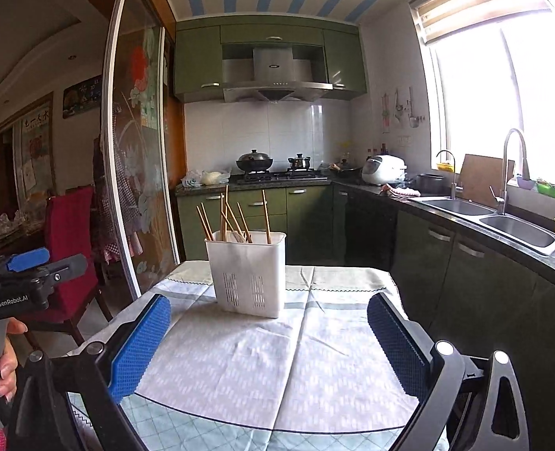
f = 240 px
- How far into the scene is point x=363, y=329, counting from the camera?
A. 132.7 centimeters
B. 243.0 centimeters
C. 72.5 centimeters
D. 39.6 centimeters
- D. 39.6 centimeters
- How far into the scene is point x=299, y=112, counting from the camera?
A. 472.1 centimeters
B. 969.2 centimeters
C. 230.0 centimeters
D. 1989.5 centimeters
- C. 230.0 centimeters
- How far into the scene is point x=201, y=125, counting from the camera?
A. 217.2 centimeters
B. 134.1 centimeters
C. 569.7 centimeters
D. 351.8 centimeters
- A. 217.2 centimeters
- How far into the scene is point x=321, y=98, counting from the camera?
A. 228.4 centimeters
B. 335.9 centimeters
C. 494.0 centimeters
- A. 228.4 centimeters
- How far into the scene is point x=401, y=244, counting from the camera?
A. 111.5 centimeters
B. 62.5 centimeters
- A. 111.5 centimeters
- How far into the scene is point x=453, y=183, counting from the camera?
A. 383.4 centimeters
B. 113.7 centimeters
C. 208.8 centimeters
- B. 113.7 centimeters
